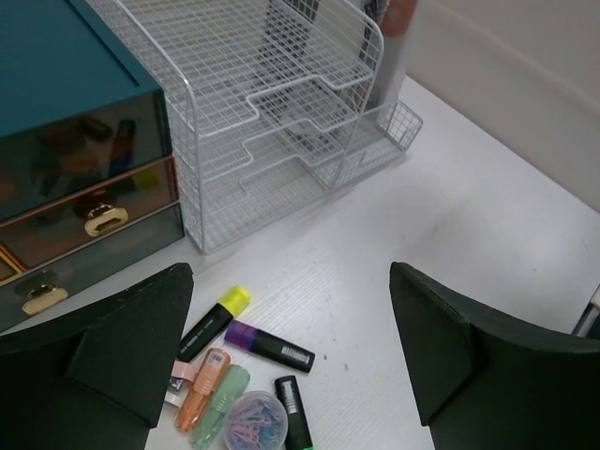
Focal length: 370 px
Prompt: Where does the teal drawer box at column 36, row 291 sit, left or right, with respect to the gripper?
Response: Left.

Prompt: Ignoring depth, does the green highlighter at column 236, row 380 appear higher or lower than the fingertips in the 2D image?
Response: Lower.

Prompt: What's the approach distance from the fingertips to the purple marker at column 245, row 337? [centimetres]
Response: 9 cm.

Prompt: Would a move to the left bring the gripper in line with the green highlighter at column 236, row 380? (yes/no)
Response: Yes.

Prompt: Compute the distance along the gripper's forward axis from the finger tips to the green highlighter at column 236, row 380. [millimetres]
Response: 40 mm.

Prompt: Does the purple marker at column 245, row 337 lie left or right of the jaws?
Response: Left.

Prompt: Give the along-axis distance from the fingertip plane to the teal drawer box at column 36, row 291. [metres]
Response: 0.10 m.

